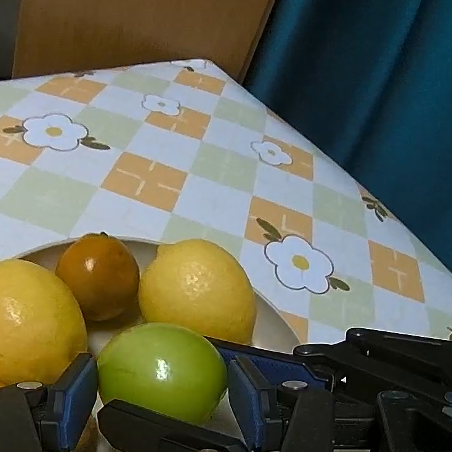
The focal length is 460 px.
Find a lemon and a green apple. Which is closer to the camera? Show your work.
Lemon: pixel (193, 286), depth ≈ 21.5 cm
Green apple: pixel (165, 369), depth ≈ 14.9 cm
Compare the depths: 14.9 < 21.5
Closer to the camera: green apple
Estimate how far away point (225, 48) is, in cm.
56.1
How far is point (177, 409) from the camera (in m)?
0.146
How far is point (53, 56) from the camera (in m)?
0.553
